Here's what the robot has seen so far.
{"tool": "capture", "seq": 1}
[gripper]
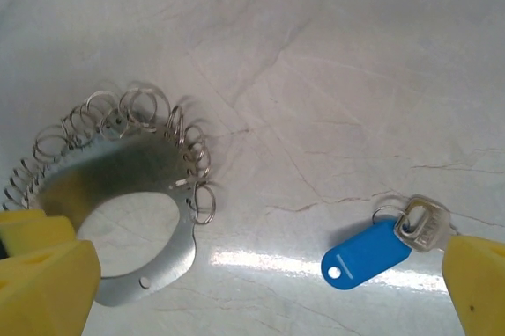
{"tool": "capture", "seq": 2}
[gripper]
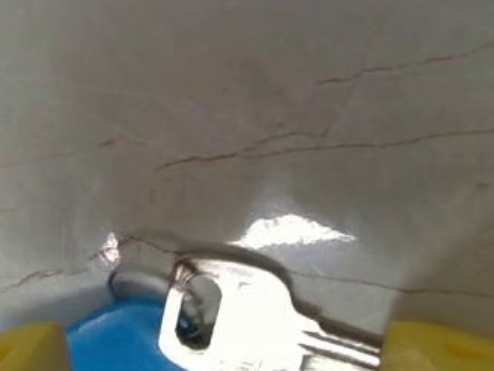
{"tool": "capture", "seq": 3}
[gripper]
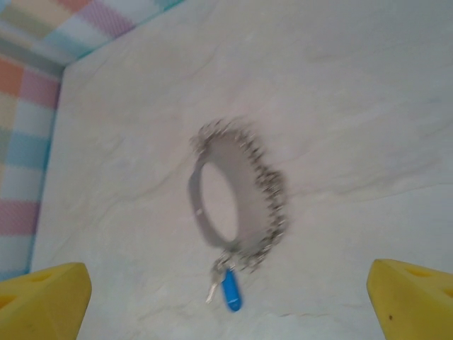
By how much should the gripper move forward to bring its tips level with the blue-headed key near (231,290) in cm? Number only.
16.3
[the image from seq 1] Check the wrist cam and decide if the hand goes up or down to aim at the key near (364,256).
down
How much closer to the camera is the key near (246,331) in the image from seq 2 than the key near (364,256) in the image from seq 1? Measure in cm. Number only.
7.4
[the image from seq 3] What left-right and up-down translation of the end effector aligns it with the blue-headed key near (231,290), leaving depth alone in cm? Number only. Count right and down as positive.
(0.7, 19.9)
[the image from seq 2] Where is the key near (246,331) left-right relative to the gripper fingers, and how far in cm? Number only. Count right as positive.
0.4
